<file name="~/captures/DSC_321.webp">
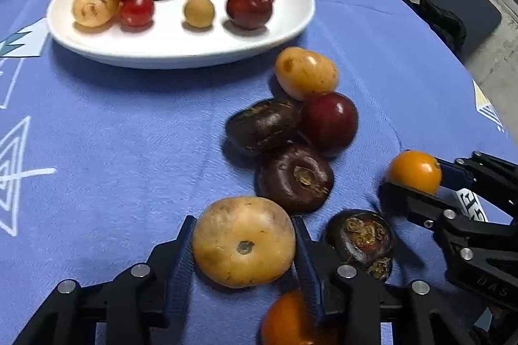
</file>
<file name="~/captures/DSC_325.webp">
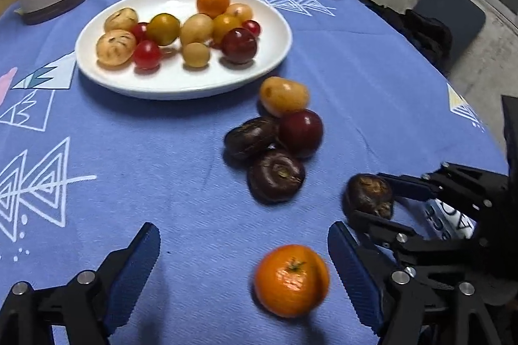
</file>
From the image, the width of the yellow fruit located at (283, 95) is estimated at 4.5 centimeters.
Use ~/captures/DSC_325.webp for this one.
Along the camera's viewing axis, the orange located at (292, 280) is 12.6 centimeters out.
